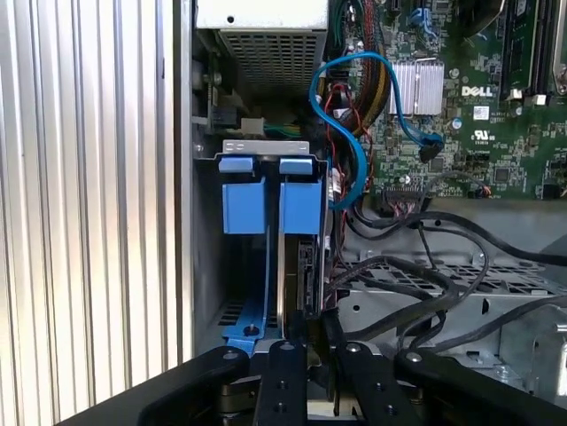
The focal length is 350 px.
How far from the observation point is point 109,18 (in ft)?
1.06

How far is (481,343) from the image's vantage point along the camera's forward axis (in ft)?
0.79

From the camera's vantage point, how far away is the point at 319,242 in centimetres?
18.8

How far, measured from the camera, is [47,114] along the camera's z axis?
0.33 m

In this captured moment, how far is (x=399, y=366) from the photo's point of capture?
10.1cm

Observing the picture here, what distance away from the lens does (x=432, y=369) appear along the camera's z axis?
9.5 centimetres

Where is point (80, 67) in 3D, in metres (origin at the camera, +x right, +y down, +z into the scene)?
(-0.191, -0.142, 0.327)

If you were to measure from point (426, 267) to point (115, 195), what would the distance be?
0.30 m

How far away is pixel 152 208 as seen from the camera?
339mm

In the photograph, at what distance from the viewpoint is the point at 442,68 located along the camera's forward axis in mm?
296

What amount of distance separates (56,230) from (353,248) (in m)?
0.29

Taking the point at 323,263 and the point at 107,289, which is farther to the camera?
the point at 107,289

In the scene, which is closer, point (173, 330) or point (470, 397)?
point (470, 397)

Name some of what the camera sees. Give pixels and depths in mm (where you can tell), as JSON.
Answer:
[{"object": "blue wire", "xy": [361, 167]}, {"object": "disk", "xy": [290, 267], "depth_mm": 190}]

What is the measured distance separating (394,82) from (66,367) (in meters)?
0.40

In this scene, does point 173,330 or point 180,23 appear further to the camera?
point 173,330

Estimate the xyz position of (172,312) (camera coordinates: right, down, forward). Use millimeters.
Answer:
(-110, 94, 348)

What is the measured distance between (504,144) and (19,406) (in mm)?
537
